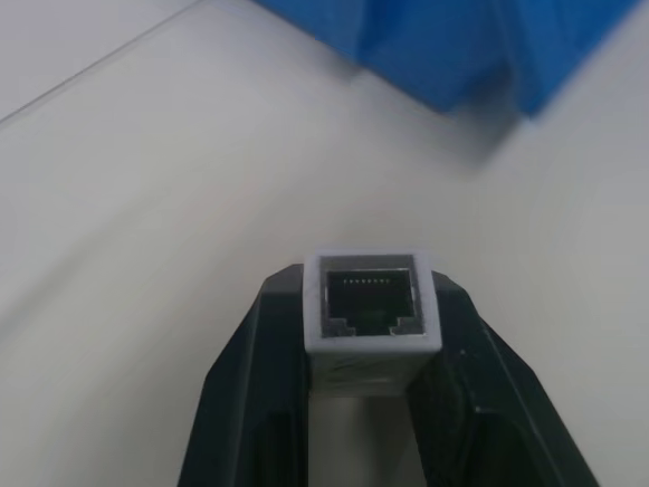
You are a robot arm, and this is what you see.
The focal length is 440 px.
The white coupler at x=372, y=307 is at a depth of 6.8 centimeters.
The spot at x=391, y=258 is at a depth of 7.2 centimeters.
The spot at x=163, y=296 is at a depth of 10.8 centimeters.
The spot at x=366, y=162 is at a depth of 13.3 centimeters.
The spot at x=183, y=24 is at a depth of 16.7 centimeters.
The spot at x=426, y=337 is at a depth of 6.6 centimeters.
